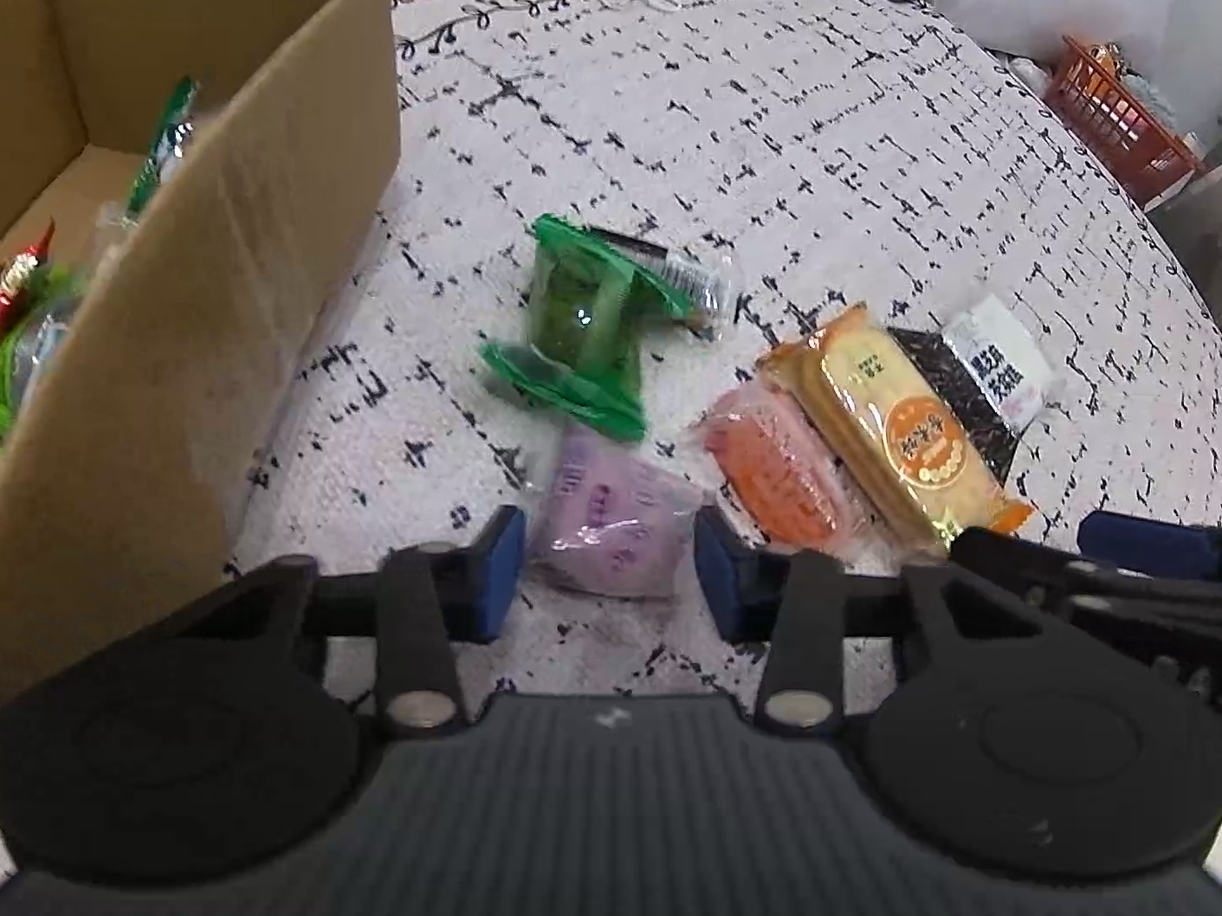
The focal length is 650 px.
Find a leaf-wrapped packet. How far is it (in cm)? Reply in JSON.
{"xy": [583, 328], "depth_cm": 17.2}
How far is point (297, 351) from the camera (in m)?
0.156
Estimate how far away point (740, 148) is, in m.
0.266
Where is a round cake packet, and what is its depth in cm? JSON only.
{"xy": [609, 527], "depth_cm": 14.4}
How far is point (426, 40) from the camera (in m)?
0.262
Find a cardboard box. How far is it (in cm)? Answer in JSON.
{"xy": [184, 274], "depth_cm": 9.4}
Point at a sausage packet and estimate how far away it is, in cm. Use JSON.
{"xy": [779, 474], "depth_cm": 17.5}
